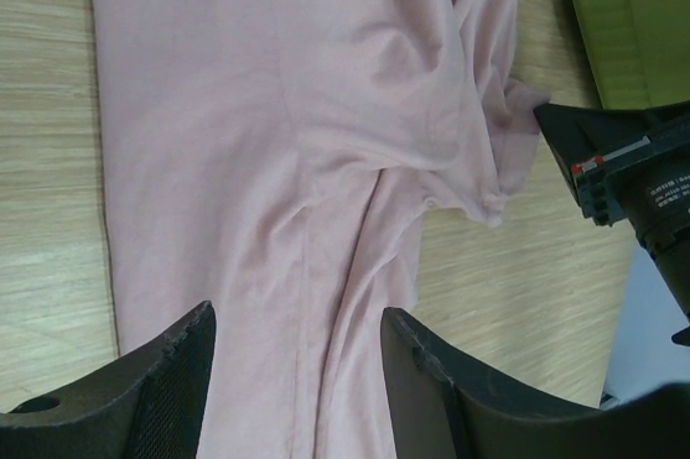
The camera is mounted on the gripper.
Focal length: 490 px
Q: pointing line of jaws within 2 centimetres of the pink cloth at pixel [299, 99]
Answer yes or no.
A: No
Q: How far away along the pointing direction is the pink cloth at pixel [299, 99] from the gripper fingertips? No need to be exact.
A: 17 centimetres
